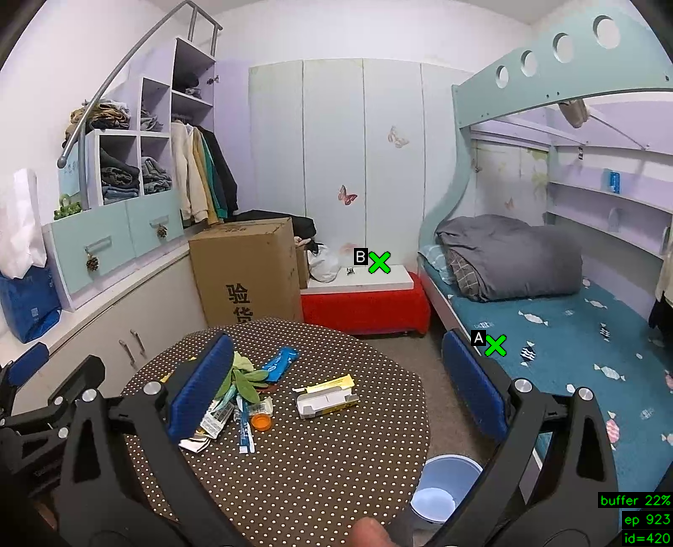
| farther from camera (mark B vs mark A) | mark B |
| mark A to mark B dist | 108.5 cm |
